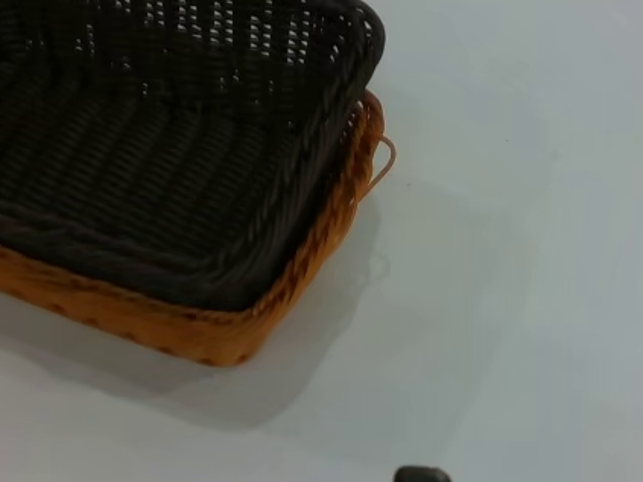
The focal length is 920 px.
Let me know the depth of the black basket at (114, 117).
60.9 cm

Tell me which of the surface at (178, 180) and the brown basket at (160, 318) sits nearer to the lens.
The brown basket at (160, 318)

